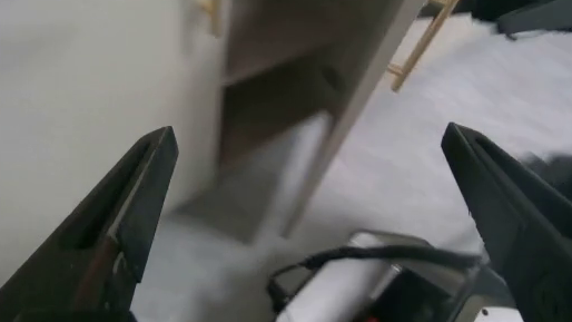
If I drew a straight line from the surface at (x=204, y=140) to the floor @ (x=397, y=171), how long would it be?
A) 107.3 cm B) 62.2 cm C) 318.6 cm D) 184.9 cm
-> B
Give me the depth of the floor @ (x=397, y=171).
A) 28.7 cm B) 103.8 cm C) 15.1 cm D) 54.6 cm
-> B
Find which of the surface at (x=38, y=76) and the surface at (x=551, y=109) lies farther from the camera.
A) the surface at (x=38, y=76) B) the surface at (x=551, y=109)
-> B
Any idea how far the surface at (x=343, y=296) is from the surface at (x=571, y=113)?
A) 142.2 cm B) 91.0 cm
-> A
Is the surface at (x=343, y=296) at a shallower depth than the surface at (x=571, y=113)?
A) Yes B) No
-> A
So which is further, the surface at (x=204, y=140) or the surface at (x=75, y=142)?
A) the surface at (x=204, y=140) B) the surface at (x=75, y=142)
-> A
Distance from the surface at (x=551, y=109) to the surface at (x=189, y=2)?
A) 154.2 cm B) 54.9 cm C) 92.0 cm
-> A
